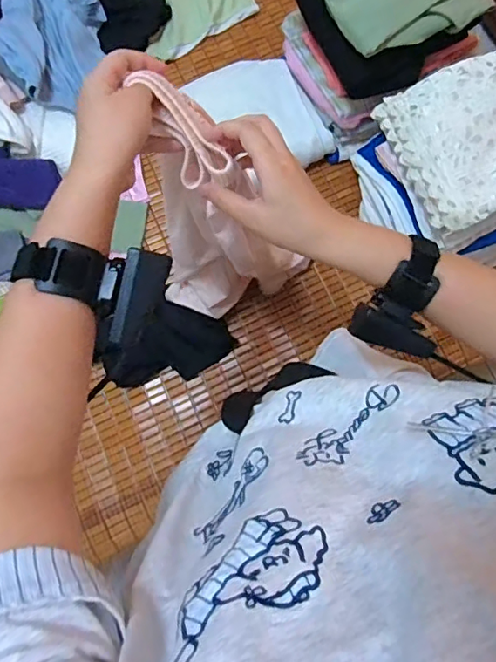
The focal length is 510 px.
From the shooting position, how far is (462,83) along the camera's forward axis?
653mm

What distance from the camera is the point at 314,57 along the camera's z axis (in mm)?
817

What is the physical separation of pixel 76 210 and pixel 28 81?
671 millimetres

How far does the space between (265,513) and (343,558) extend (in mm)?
45

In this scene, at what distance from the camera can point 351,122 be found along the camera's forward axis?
81.5 centimetres

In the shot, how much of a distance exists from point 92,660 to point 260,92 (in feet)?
2.756

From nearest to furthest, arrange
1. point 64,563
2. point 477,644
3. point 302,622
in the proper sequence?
point 477,644 → point 302,622 → point 64,563

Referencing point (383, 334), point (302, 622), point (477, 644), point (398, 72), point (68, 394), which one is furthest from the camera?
point (398, 72)

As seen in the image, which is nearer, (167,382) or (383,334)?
(383,334)

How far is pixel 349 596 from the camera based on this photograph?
0.719 feet

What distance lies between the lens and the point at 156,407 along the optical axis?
0.887 meters

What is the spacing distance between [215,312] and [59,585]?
0.594 metres

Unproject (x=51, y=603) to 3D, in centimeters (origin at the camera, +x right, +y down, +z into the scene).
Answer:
(-8.1, 11.1, 24.4)

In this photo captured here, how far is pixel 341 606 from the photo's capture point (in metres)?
0.216

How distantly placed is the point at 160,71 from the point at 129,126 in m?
0.080

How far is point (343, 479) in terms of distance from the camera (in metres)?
0.286

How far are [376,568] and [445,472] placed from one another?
0.061 metres

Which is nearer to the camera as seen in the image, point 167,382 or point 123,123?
point 123,123

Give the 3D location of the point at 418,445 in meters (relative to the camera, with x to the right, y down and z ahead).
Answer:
(0.092, 0.057, 0.276)

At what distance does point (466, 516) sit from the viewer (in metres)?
0.229

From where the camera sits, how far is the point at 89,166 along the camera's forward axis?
0.354m

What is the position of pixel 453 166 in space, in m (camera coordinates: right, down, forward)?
(0.285, -0.231, 0.653)

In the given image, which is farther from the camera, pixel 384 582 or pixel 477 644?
pixel 384 582
